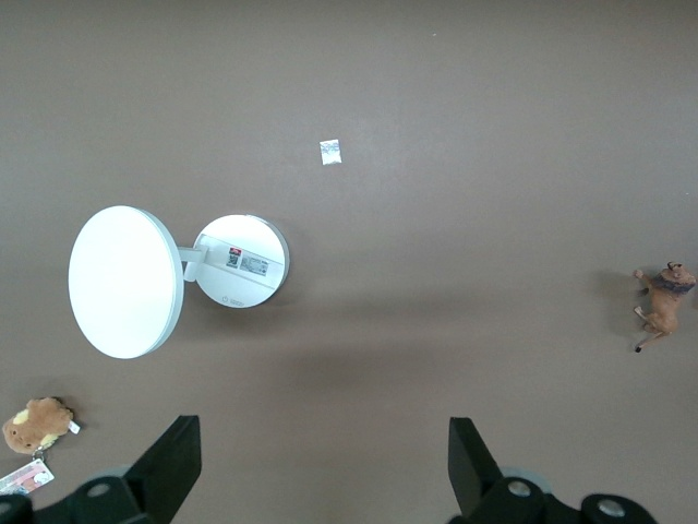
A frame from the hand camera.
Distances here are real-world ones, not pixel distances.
- point-to-point distance the spot at pixel (17, 176)–the spot at pixel (75, 104): 12 centimetres
- direct distance the spot at pixel (490, 264)–the spot at pixel (393, 112): 23 centimetres
- the spot at pixel (207, 169) → the spot at pixel (335, 382) length: 33 centimetres
- the spot at pixel (17, 176) depth value: 55 centimetres
- the spot at pixel (207, 169) depth estimate: 54 centimetres
- distance from camera to the spot at pixel (74, 158): 54 centimetres
- viewer distance to the spot at pixel (393, 112): 53 centimetres
- range to the spot at pixel (490, 264): 56 centimetres
